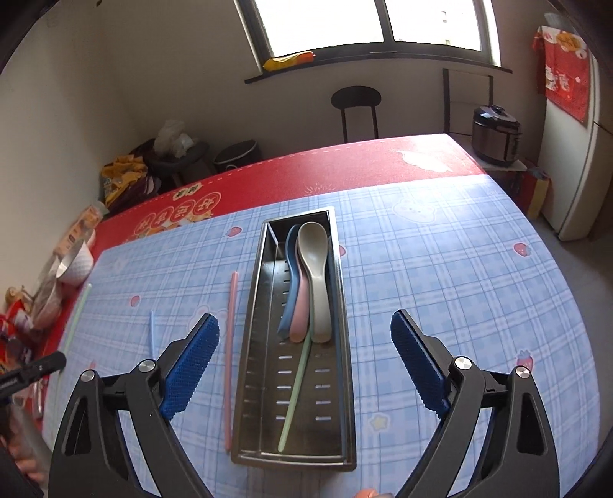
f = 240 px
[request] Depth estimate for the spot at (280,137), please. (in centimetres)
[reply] about 116.5 centimetres
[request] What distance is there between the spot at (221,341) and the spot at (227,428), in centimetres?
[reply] about 10.3 centimetres
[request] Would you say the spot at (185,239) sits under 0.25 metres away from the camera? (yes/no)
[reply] no
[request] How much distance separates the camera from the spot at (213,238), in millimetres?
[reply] about 393 millimetres
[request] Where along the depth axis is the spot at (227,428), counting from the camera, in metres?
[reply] about 0.180 metres
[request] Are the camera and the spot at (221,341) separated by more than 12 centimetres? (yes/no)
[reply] yes
